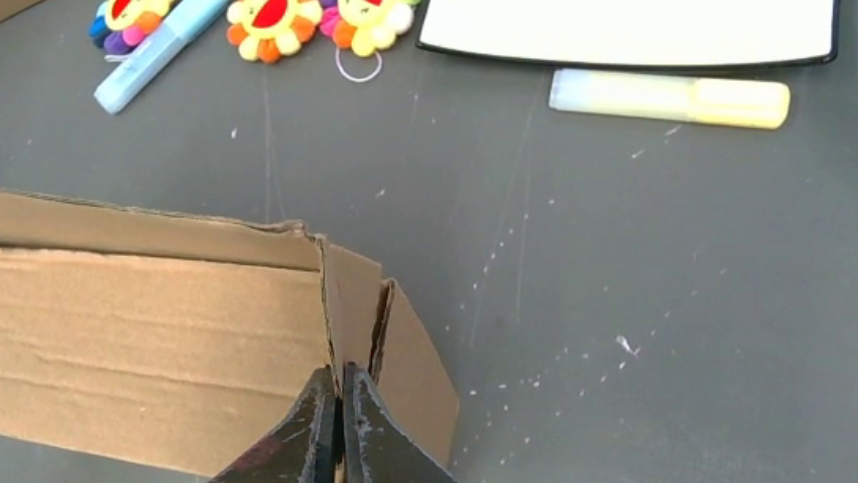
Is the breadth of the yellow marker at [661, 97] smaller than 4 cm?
yes
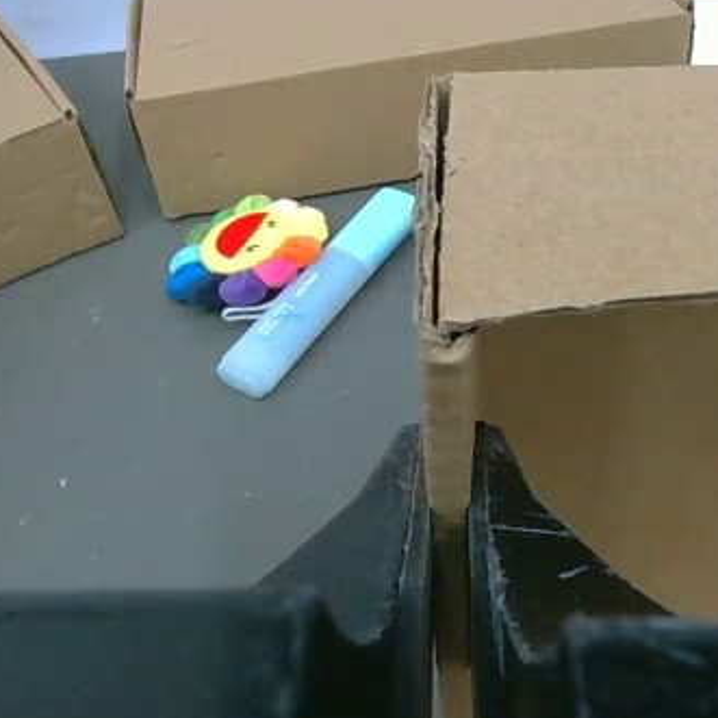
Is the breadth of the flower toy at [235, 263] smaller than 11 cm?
yes
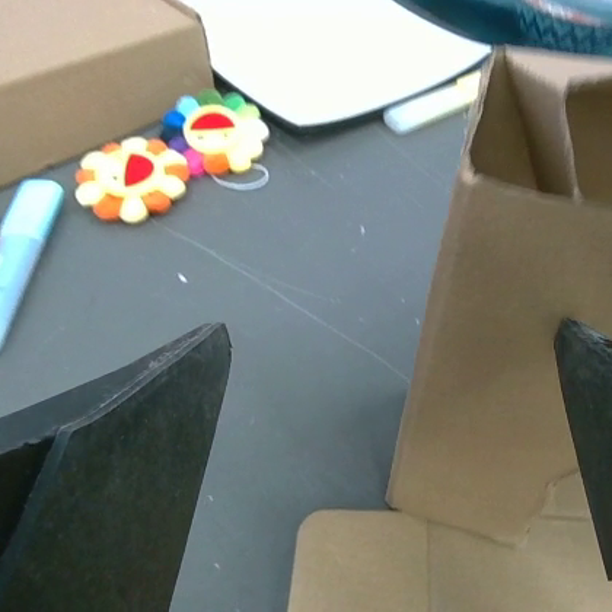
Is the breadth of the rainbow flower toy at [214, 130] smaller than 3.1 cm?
no
